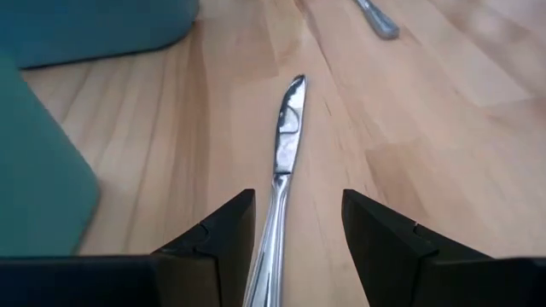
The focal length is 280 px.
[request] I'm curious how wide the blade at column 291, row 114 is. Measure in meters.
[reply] 0.019 meters
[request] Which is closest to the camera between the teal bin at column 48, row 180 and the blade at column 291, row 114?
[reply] the teal bin
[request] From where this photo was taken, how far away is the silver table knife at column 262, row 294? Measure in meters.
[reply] 0.135 meters
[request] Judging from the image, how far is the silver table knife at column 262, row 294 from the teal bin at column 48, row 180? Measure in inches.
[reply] 5.0 inches
